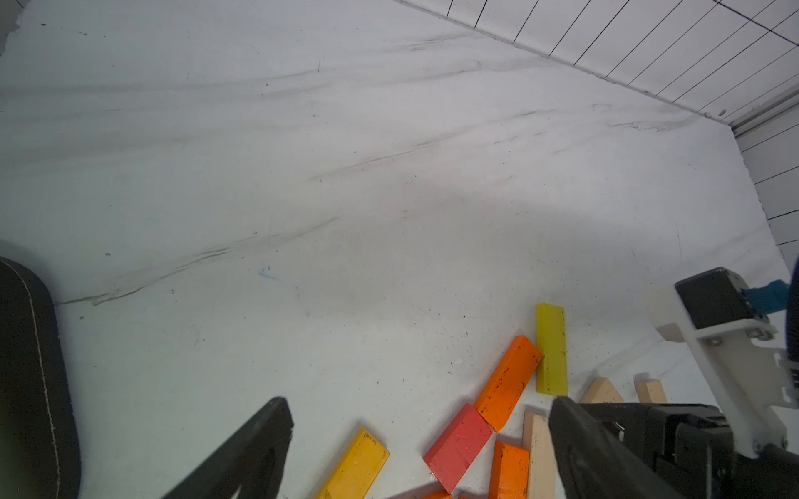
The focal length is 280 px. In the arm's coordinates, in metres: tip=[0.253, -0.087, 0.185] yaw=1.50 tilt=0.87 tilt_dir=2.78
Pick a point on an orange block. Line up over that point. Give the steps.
Orange block: at (500, 396)
Spot straight below the gripper: (350, 380)
Offset right in the image: about 0.139 m
Offset up in the image: about -0.014 m
Image right, in the arm's axes = (cos(yaw), sin(yaw)) = (cos(1.50), sin(1.50)) = (0.071, 0.997)
Image up, in the arm's axes = (-sin(yaw), cos(yaw)) = (-0.997, 0.071)
Move = offset right * image right + offset up * image up = 0.139 * (0.071, 0.997) + (-0.014) * (-0.997, 0.071) = (0.024, 0.138) m
Target = tip + move = (0.253, -0.087) + (0.024, 0.138) = (0.277, 0.051) m
Length of the move = sqrt(0.024^2 + 0.138^2) = 0.140 m
Already lined up (within 0.02 m)? 0.140 >= 0.02, so no
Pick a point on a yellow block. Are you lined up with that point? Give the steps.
Yellow block: at (550, 316)
Spot straight below the gripper: (350, 380)
Offset right in the image: about 0.211 m
Offset up in the image: about 0.059 m
Image right, in the arm's axes = (cos(yaw), sin(yaw)) = (cos(1.50), sin(1.50)) = (0.071, 0.997)
Image up, in the arm's axes = (-sin(yaw), cos(yaw)) = (-0.997, 0.071)
Move = offset right * image right + offset up * image up = 0.211 * (0.071, 0.997) + 0.059 * (-0.997, 0.071) = (-0.044, 0.215) m
Target = tip + move = (0.253, -0.087) + (-0.044, 0.215) = (0.209, 0.128) m
Length of the move = sqrt((-0.044)^2 + 0.215^2) = 0.219 m
Lined up (within 0.02 m)? 0.219 >= 0.02, so no
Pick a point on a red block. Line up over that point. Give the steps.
Red block: at (464, 437)
Spot straight below the gripper: (350, 380)
Offset right in the image: about 0.099 m
Offset up in the image: about -0.044 m
Image right, in the arm's axes = (cos(yaw), sin(yaw)) = (cos(1.50), sin(1.50)) = (0.071, 0.997)
Image up, in the arm's axes = (-sin(yaw), cos(yaw)) = (-0.997, 0.071)
Move = offset right * image right + offset up * image up = 0.099 * (0.071, 0.997) + (-0.044) * (-0.997, 0.071) = (0.051, 0.096) m
Target = tip + move = (0.253, -0.087) + (0.051, 0.096) = (0.304, 0.009) m
Length of the move = sqrt(0.051^2 + 0.096^2) = 0.109 m
Already lined up (within 0.02 m)? 0.109 >= 0.02, so no
